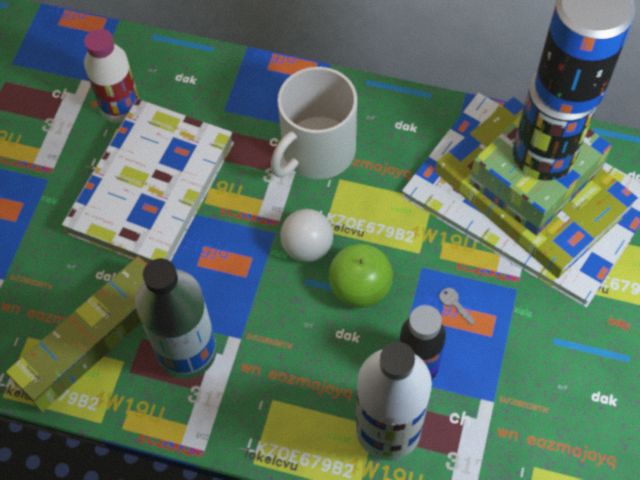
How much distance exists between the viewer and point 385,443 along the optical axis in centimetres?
101.4

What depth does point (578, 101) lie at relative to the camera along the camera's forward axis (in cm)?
97.1

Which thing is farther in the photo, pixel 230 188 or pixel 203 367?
pixel 230 188

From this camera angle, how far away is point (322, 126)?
48.88 inches

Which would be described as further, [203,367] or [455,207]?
[455,207]

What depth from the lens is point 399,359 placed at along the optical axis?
0.902 m

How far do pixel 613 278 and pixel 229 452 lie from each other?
0.450m

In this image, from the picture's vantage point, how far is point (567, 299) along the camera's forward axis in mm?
1141

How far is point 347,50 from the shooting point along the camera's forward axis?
1.716 metres

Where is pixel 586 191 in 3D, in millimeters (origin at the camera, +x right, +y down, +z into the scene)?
(289, -53, 1156)

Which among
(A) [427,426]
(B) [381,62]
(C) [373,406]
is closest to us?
(C) [373,406]

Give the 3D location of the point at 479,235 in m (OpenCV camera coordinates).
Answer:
(0.174, -0.005, 1.162)

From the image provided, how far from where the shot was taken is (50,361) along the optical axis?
1079 mm

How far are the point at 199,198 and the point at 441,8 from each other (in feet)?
1.860

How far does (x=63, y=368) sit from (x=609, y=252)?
1.925 feet

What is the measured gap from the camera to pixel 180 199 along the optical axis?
1180 mm

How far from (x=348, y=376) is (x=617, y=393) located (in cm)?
27.6
